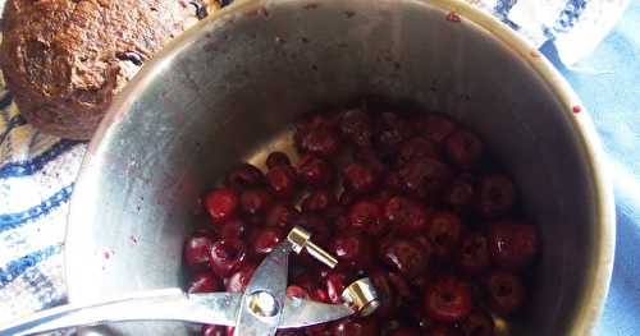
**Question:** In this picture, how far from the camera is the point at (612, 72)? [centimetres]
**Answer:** Close to 49.1 cm.

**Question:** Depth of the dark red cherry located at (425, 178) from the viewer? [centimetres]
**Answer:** The dark red cherry located at (425, 178) sits about 44.8 cm away.

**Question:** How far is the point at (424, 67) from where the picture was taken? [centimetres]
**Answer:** The depth is 45.0 cm.

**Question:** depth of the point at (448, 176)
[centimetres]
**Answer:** 45.2 cm or so.

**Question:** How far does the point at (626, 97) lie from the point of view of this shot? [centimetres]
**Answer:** It's 48.4 cm away.

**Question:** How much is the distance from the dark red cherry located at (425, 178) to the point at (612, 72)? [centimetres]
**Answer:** Roughly 11.5 cm.

